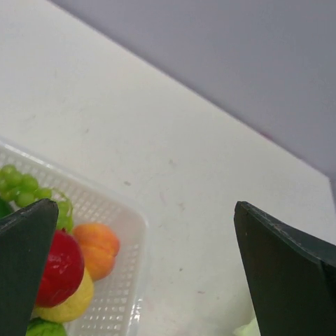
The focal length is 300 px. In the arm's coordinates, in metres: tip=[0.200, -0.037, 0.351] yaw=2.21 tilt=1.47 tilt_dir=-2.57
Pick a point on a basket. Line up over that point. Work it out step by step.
Basket: pixel (139, 224)
Going straight down, the gripper lands at: (11, 301)
Error right in the image: about 0.128 m
Error up in the image: about 0.102 m
Image right, in the arm's axes = (cos(yaw), sin(yaw)) = (cos(2.21), sin(2.21)) = (-0.597, 0.803)
Image up, in the arm's axes = (-sin(yaw), cos(yaw)) = (-0.803, -0.597)
Move = error right * image right + error up * image up = 0.128 * (-0.597, 0.803) + 0.102 * (-0.803, -0.597) = (-0.158, 0.042) m
Goal = tip + move = (0.200, -0.037) + (-0.158, 0.042) = (0.042, 0.005) m
Length of the move = sqrt((-0.158)^2 + 0.042^2) = 0.163 m
Lined up before the move (within 0.02 m)? 0.163 >= 0.02, so no
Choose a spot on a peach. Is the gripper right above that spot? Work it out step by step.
Peach: pixel (97, 248)
Going straight down, the gripper lands at: (11, 301)
Error right in the image: about 0.077 m
Error up in the image: about 0.062 m
Image right, in the arm's axes = (cos(yaw), sin(yaw)) = (cos(2.21), sin(2.21)) = (-0.597, 0.803)
Image up, in the arm's axes = (-sin(yaw), cos(yaw)) = (-0.803, -0.597)
Move = error right * image right + error up * image up = 0.077 * (-0.597, 0.803) + 0.062 * (-0.803, -0.597) = (-0.096, 0.025) m
Goal = tip + move = (0.200, -0.037) + (-0.096, 0.025) = (0.104, -0.012) m
Length of the move = sqrt((-0.096)^2 + 0.025^2) = 0.099 m
Lined up (within 0.02 m)? 0.099 >= 0.02, so no
